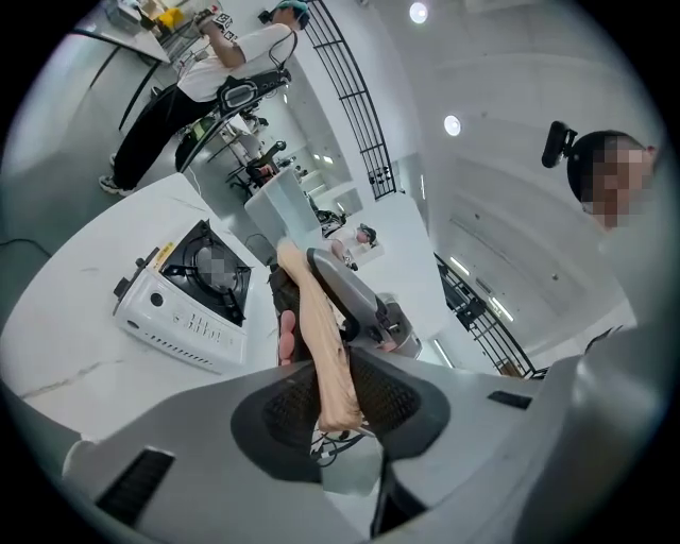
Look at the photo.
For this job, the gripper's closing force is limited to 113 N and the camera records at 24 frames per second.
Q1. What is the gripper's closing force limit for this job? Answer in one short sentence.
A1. The gripper's closing force limit is 113 N.

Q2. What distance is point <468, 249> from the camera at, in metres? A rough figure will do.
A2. 5.2 metres

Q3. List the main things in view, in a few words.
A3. Portable stove, white tables, people, black railings, ceiling lights, gripper

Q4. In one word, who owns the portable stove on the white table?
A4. Unknown

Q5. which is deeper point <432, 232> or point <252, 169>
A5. point <432, 232>

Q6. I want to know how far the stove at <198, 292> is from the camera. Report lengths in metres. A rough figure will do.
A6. 0.3 metres

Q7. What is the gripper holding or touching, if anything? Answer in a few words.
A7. A long, tan, wrinkled object

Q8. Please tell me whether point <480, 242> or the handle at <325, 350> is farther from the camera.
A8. point <480, 242>

